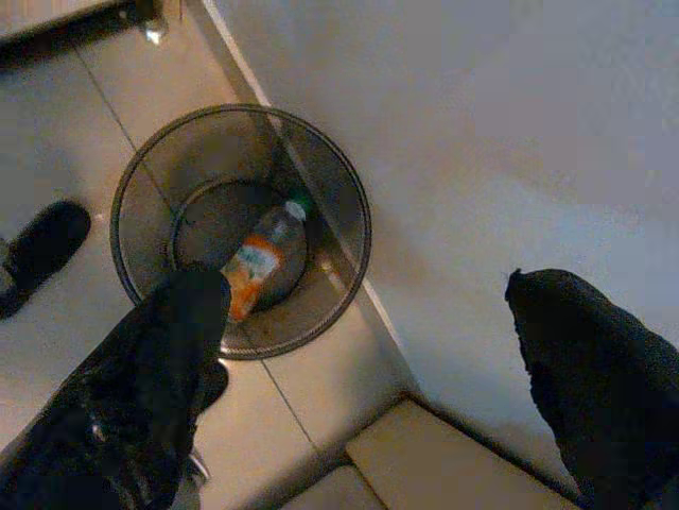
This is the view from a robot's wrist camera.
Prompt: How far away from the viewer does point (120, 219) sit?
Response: 42.2 centimeters

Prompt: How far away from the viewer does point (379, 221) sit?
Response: 46.6 centimeters

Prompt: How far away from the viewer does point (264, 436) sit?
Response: 65.4 centimeters

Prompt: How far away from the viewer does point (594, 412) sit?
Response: 7.0 centimeters

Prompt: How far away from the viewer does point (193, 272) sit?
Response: 8.9 centimeters

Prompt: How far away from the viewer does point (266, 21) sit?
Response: 45.1 centimeters

